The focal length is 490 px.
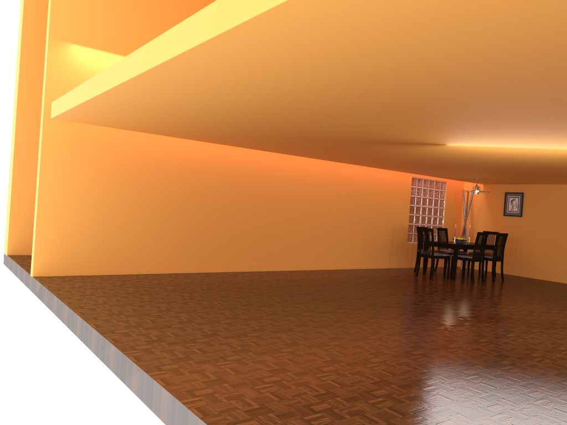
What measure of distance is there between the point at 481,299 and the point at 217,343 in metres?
3.98

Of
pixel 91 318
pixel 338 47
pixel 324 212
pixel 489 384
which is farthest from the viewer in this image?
pixel 324 212

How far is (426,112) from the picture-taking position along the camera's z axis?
3535 mm

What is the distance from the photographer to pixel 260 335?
3.65m

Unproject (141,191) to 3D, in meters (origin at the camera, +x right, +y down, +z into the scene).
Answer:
(-1.78, -0.27, 6.14)

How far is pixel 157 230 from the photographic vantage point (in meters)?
6.29

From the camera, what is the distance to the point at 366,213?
852 centimetres

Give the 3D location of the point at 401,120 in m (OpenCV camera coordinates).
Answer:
(0.93, -0.73, 3.89)

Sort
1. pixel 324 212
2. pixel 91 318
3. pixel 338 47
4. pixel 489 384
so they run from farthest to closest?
pixel 324 212
pixel 91 318
pixel 489 384
pixel 338 47

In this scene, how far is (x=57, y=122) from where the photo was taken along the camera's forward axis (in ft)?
18.1

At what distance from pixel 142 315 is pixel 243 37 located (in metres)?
2.60

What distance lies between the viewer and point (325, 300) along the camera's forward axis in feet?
17.2

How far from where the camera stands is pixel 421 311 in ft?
16.5

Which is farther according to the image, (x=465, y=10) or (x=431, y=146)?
(x=431, y=146)

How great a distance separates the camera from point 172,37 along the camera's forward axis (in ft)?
8.65

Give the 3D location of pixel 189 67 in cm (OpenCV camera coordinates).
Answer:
(-53, -82, 278)

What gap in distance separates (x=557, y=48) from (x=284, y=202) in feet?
18.1

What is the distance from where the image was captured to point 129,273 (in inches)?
240

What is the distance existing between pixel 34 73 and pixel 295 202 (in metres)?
4.28

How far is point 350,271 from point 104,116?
4.68 m

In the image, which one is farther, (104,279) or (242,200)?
(242,200)

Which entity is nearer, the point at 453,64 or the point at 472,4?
the point at 472,4

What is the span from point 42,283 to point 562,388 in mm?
4697
